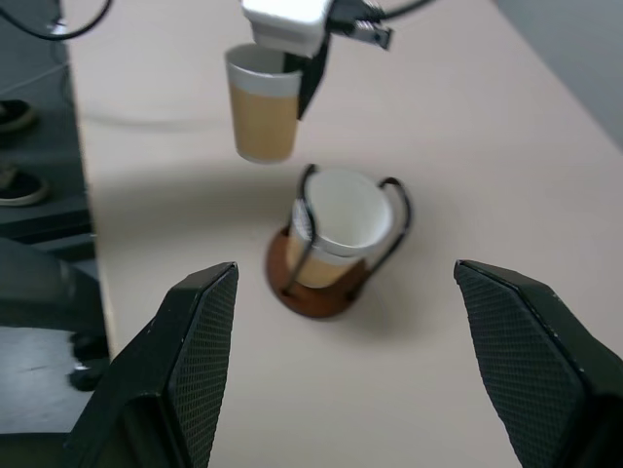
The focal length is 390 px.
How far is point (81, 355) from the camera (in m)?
0.69
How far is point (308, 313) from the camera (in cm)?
35.4
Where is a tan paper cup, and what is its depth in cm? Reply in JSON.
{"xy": [263, 92], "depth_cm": 28.4}
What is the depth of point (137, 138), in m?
0.42
